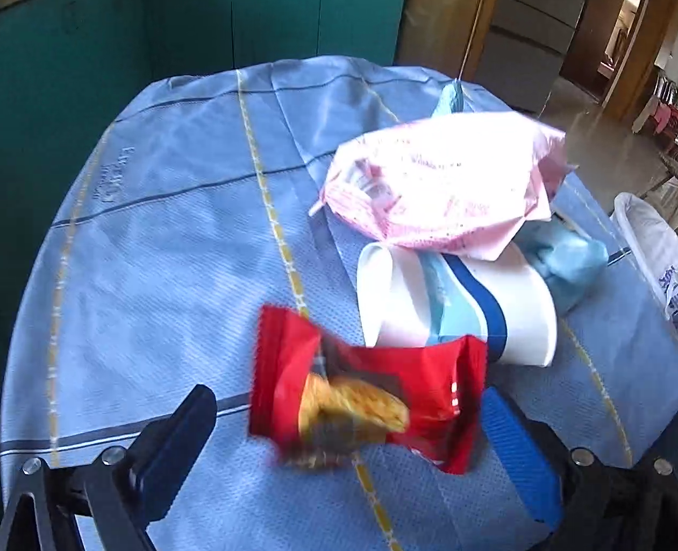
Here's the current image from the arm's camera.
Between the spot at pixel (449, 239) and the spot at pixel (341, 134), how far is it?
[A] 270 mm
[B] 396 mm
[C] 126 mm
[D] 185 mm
D
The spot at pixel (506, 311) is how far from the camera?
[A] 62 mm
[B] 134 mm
B
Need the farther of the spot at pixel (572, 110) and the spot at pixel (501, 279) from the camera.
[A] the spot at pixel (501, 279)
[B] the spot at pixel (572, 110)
B
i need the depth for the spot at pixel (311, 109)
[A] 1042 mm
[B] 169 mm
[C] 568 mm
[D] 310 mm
D
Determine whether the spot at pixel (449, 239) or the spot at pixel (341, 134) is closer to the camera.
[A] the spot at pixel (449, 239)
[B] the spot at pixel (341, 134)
A
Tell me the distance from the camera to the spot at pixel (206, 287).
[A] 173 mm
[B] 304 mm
A
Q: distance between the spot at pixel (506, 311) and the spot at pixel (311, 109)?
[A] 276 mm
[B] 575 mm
A
